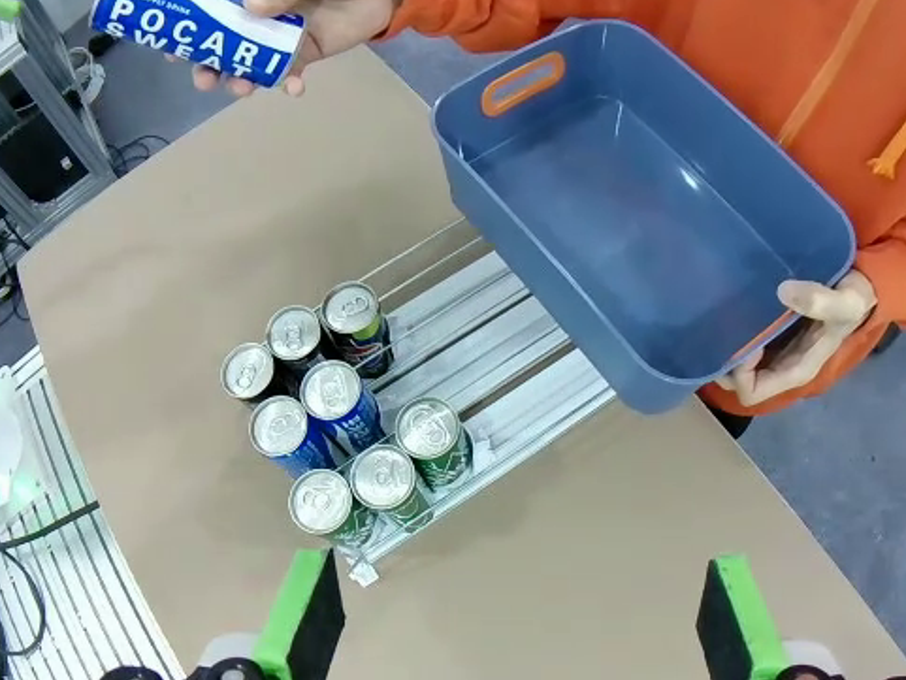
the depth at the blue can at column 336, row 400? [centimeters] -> 54.1 centimeters.
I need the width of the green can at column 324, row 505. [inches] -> 1.9 inches.
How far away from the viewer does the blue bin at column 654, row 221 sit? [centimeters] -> 52.4 centimeters.
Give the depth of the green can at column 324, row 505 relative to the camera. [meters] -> 0.510 meters.
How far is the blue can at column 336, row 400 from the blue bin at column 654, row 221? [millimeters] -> 295 millimeters.
